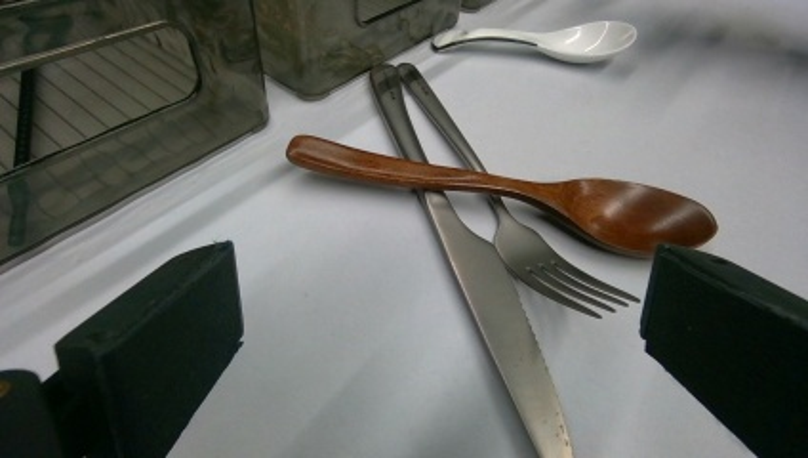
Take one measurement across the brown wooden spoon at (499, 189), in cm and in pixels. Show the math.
Physical size ≈ 18.0 cm
Edges: (291, 143), (709, 236)
Size in the image = √((709 - 291)² + (236 - 143)²) = 428 px
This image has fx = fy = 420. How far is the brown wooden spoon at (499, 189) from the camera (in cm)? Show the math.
Distance from the camera = focal length × physical size / size in the image = 420 × 18.0 / 428 = 17.7 cm
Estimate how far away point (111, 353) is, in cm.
5.4
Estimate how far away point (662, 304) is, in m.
0.080
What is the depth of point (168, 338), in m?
0.064
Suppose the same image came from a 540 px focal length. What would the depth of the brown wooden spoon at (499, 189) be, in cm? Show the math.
Distance from the camera = focal length × physical size / size in the image = 540 × 18.0 / 428 = 22.7 cm
